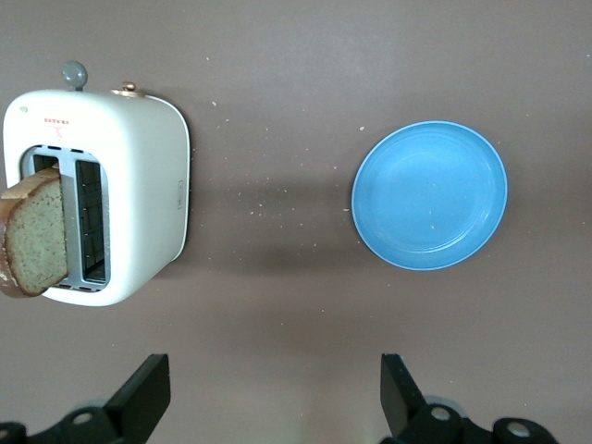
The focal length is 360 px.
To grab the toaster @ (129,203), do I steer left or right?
left
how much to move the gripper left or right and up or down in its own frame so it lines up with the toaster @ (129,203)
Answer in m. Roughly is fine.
left: 0.16, up: 0.07
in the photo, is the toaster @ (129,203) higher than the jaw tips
yes
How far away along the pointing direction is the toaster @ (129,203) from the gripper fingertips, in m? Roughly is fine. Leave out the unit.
0.19
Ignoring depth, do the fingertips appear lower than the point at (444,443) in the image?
no
